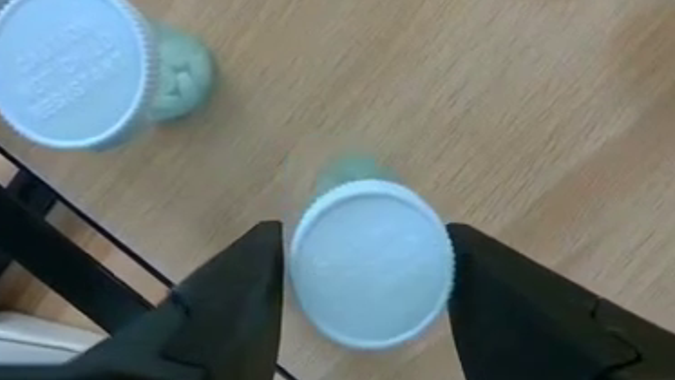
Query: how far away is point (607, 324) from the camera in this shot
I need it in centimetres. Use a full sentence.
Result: The depth of point (607, 324) is 7 centimetres.
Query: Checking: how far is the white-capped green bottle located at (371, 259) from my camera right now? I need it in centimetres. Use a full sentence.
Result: In camera coordinates, the white-capped green bottle located at (371, 259) has a depth of 9 centimetres.
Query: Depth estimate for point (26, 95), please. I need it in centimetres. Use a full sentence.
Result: By my estimate, point (26, 95) is 9 centimetres from the camera.
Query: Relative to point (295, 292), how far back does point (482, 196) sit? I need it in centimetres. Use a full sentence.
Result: The camera's distance to point (482, 196) is greater than its distance to point (295, 292) by 6 centimetres.
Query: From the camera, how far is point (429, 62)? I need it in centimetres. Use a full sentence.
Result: Seen from the camera, point (429, 62) lies at a depth of 15 centimetres.
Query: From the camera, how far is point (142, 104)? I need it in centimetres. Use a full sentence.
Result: Along the camera's viewing axis, point (142, 104) is 9 centimetres out.
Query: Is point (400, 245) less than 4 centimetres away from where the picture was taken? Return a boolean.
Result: false
